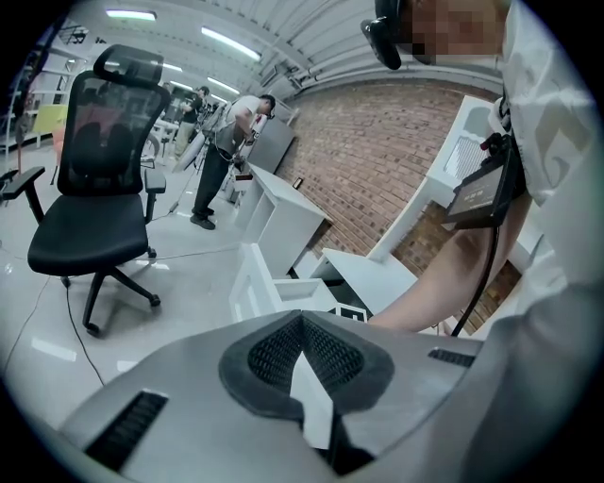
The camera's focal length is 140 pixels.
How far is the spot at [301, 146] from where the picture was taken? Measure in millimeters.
Roughly 1940 mm.

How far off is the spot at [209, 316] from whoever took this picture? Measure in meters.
Roughly 0.722 m.

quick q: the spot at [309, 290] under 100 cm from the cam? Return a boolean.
True

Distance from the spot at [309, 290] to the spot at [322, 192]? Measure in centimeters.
Roughly 118.5 cm.

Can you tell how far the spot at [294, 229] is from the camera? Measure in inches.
Roughly 45.3 in.

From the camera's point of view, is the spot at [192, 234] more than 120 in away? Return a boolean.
False

